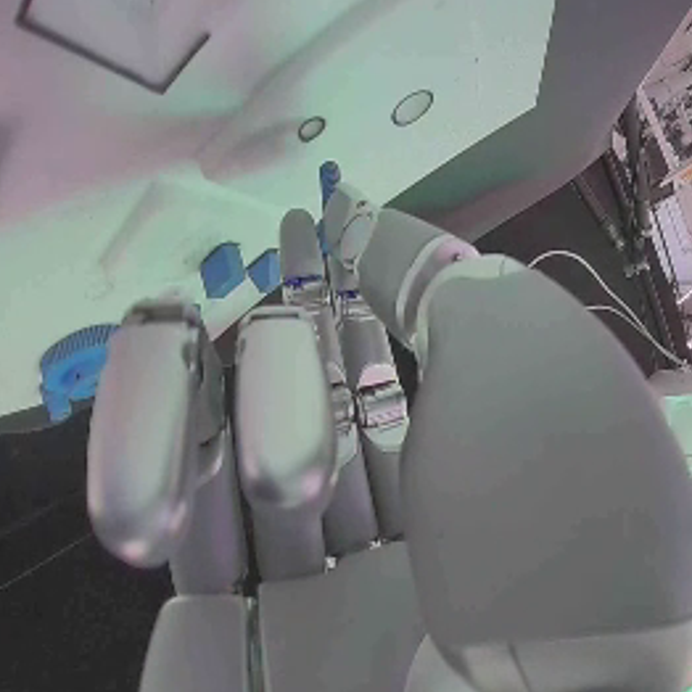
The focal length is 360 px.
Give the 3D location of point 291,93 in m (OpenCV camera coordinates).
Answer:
(-0.023, -0.071, 0.117)

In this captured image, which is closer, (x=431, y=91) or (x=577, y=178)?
(x=431, y=91)

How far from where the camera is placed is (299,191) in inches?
7.15

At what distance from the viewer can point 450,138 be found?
210 mm

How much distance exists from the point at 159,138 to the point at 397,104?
0.335 ft

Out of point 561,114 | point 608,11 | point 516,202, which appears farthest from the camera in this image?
point 516,202

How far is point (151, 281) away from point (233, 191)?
68mm

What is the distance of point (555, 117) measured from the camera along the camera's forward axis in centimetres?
24.9

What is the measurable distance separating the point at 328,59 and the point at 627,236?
0.704 metres

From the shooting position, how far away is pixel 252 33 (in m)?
0.088

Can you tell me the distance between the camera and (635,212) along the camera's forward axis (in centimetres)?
50.4

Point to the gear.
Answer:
[72, 368]

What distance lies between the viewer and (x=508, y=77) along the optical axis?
167 millimetres

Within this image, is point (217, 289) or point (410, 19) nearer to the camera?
point (410, 19)

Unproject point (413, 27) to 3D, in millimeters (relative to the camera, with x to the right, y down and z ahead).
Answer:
(20, -94, 110)

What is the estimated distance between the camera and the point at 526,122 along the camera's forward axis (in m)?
0.239

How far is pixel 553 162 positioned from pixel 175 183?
0.440 meters

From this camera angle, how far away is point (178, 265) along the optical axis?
184 mm
